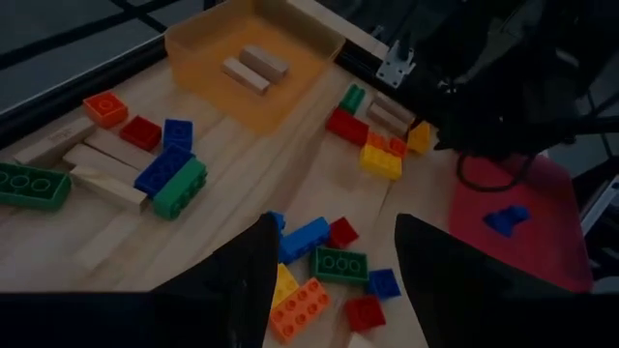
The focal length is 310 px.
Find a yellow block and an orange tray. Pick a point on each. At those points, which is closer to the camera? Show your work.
Yellow block: pixel (381, 163), depth ≈ 47.3 cm
Orange tray: pixel (265, 23), depth ≈ 59.9 cm
Compare the depths: 47.3 < 59.9
Closer: yellow block
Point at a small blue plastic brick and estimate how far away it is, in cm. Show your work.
Position in the image: (175, 156)
Edges: (141, 191), (183, 148)
Size in the image = √((183 − 141)² + (191 − 148)²) = 60 px
True size ≈ 6.6 cm
Depth = focal length × true size / size in the image = 310 × 6.6 / 60 = 34.1 cm
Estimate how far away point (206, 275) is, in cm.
6.3
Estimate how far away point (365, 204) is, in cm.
44.3
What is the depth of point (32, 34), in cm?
142.7
